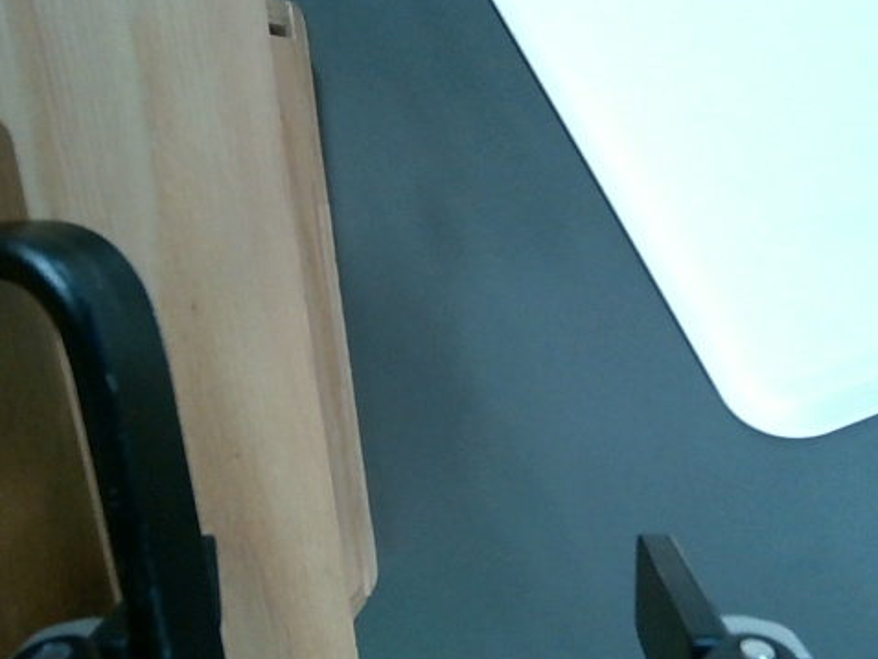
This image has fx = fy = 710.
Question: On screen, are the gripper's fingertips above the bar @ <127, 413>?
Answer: No.

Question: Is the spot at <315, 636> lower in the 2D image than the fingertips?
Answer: Yes.

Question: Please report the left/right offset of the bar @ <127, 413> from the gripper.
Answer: 1.5 inches to the left, more or less.

